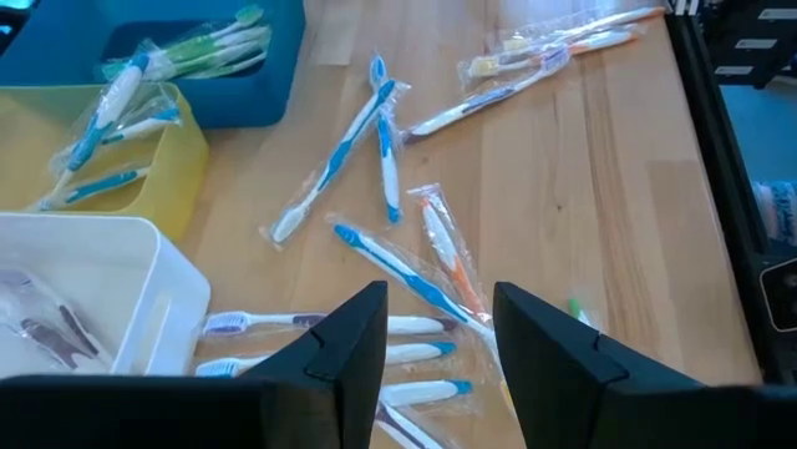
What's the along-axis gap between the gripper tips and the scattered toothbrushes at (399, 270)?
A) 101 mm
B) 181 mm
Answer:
B)
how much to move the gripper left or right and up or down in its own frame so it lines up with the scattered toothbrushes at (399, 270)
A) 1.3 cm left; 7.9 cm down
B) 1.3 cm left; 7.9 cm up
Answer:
A)
